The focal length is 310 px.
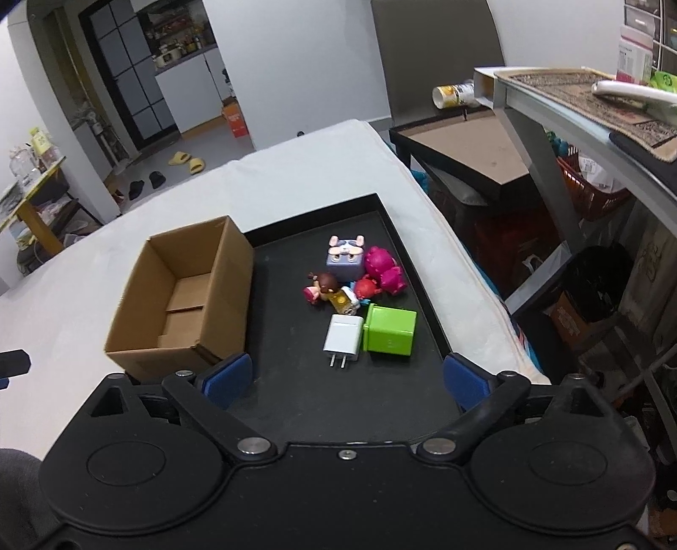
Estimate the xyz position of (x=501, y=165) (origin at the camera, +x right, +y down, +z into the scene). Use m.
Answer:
(0.304, -0.228, 0.542)

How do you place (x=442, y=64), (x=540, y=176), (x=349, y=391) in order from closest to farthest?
(x=349, y=391)
(x=540, y=176)
(x=442, y=64)

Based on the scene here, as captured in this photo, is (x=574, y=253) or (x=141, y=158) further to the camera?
(x=141, y=158)

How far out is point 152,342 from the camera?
37.0 cm

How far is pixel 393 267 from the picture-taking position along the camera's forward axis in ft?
1.240

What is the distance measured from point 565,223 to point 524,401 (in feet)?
1.719

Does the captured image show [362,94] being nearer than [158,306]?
No

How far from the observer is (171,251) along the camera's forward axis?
16.50 inches

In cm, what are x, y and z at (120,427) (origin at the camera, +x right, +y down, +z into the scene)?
(-5.1, 3.3, 5.2)

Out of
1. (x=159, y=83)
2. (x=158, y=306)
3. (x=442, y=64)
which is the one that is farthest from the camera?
(x=159, y=83)

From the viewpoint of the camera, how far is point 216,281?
1.072 ft

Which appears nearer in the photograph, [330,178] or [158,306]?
[158,306]

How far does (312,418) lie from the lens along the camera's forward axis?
0.996 ft

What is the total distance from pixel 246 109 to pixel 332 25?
636mm

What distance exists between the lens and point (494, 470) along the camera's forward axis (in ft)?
0.150

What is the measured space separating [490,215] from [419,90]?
45.8cm

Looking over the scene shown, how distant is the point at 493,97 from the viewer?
0.264 metres

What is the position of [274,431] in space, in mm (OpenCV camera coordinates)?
(-78, 159, 300)

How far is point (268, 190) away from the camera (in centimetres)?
60.7

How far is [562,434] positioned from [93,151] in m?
3.551

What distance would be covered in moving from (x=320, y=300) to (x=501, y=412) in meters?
0.332

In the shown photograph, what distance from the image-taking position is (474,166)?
1.815 feet

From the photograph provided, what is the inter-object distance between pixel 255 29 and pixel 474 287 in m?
1.561
